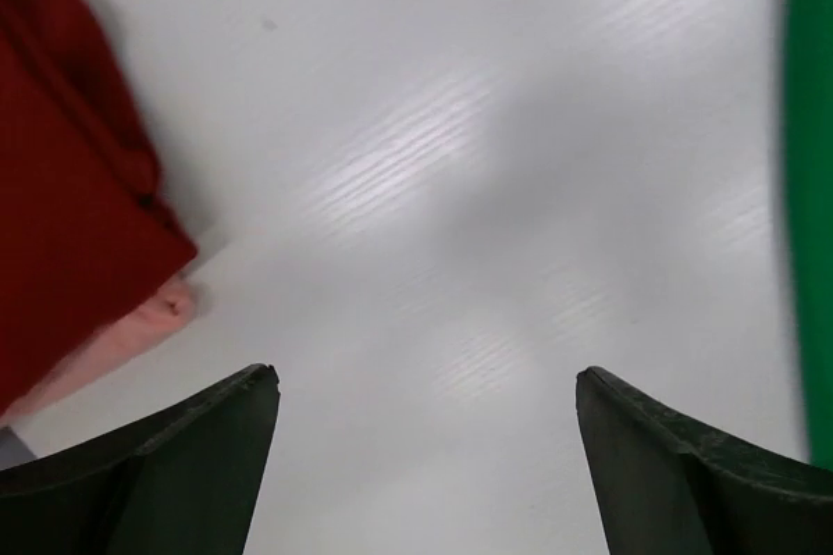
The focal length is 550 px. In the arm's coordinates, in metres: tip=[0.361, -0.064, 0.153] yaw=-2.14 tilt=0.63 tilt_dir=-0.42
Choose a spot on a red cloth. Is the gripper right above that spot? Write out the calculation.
Red cloth: at (91, 241)
Going straight down, the gripper lands at: (467, 273)
Gap right in the image ≈ -0.162 m
Gap up in the image ≈ 0.025 m
Image right, in the arm's axes = (cos(yaw), sin(yaw)) = (cos(-2.14), sin(-2.14)) = (-0.539, -0.842)
Image up, in the arm's axes = (-sin(yaw), cos(yaw)) = (0.842, -0.539)
Move = gap right × image right + gap up × image up = -0.162 × (-0.539, -0.842) + 0.025 × (0.842, -0.539) = (0.108, 0.123) m
Target = tip + move = (0.361, -0.064) + (0.108, 0.123) = (0.469, 0.059) m
Distance to move = √(0.108² + 0.123²) = 0.164 m
Lined up (within 0.02 m)? 0.164 ≥ 0.02, so no
